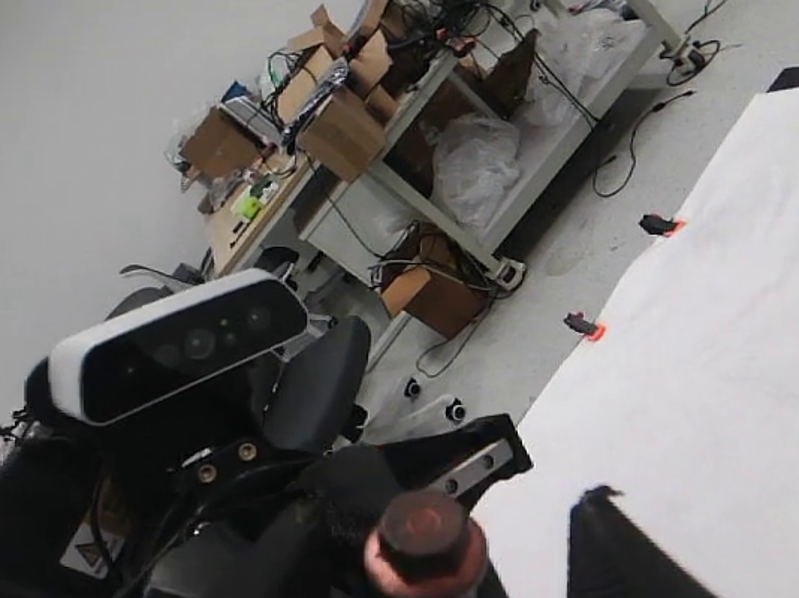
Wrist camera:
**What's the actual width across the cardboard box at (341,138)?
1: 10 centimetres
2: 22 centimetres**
2

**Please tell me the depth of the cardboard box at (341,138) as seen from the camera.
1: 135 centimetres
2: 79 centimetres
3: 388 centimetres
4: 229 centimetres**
4

